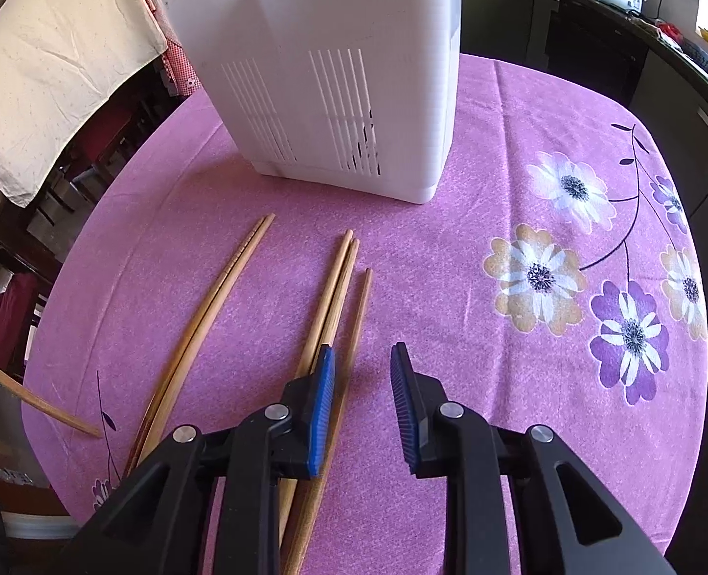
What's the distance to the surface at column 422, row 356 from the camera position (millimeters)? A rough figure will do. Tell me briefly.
Around 134 mm.
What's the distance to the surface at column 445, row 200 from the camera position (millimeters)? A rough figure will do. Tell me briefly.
Around 168 mm.
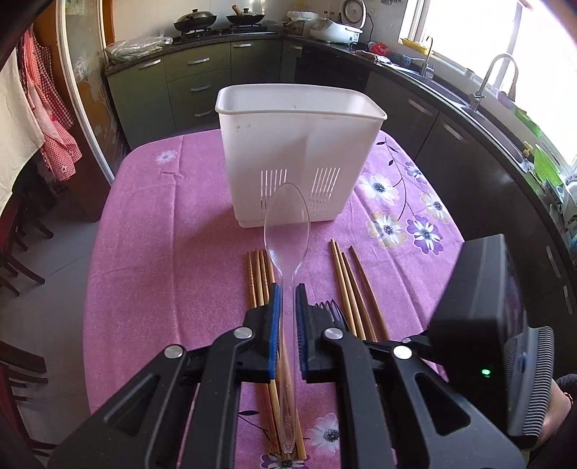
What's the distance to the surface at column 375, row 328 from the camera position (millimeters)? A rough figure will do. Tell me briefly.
Around 217 mm.
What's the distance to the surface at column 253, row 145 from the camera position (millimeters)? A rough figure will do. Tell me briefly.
Around 167 mm.
